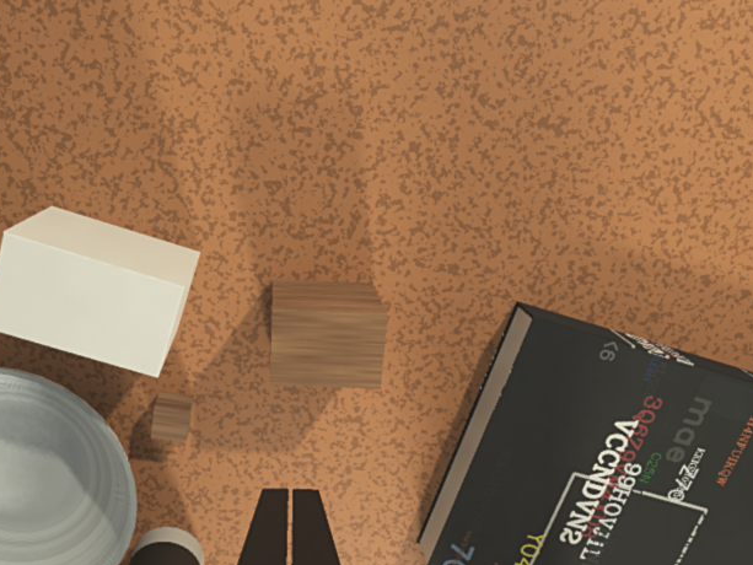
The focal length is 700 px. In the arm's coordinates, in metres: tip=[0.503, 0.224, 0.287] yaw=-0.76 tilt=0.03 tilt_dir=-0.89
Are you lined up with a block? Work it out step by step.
Block: pixel (327, 334)
Going straight down, the gripper lands at: (281, 270)
Error right in the image ~ 0.022 m
Error up in the image ~ -0.019 m
Image right, in the arm's axes = (cos(yaw), sin(yaw)) = (cos(-0.76), sin(-0.76)) = (0.725, -0.689)
Image up, in the arm's axes = (-sin(yaw), cos(yaw)) = (0.689, 0.725)
Move = error right * image right + error up * image up = 0.022 * (0.725, -0.689) + (-0.019) * (0.689, 0.725) = (0.003, -0.029) m
Goal = tip + move = (0.503, 0.224) + (0.003, -0.029) = (0.506, 0.195) m
Length of the move = sqrt(0.003**2 + (-0.029)**2) = 0.029 m
Lined up (within 0.02 m)? 0.029 >= 0.02, so no
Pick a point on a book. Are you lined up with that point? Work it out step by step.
Book: pixel (622, 469)
Going straight down, the gripper lands at: (281, 270)
Error right in the image ~ 0.200 m
Error up in the image ~ -0.110 m
Image right, in the arm's axes = (cos(yaw), sin(yaw)) = (cos(-0.76), sin(-0.76)) = (0.725, -0.689)
Image up, in the arm's axes = (-sin(yaw), cos(yaw)) = (0.689, 0.725)
Move = error right * image right + error up * image up = 0.200 * (0.725, -0.689) + (-0.110) * (0.689, 0.725) = (0.069, -0.218) m
Goal = tip + move = (0.503, 0.224) + (0.069, -0.218) = (0.572, 0.006) m
Length of the move = sqrt(0.069**2 + (-0.218)**2) = 0.229 m
Lined up (within 0.02 m)? 0.229 >= 0.02, so no
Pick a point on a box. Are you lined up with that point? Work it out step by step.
Box: pixel (90, 289)
Going straight down, the gripper lands at: (281, 270)
Error right in the image ~ -0.090 m
Error up in the image ~ 0.008 m, after correcting for the viewing angle (in raw pixels, the point is below the landing spot)
Image right, in the arm's axes = (cos(yaw), sin(yaw)) = (cos(-0.76), sin(-0.76)) = (0.725, -0.689)
Image up, in the arm's axes = (-sin(yaw), cos(yaw)) = (0.689, 0.725)
Move = error right * image right + error up * image up = -0.090 * (0.725, -0.689) + 0.008 * (0.689, 0.725) = (-0.060, 0.068) m
Goal = tip + move = (0.503, 0.224) + (-0.060, 0.068) = (0.443, 0.292) m
Length of the move = sqrt((-0.060)**2 + 0.068**2) = 0.091 m
Lined up (within 0.02 m)? 0.091 >= 0.02, so no
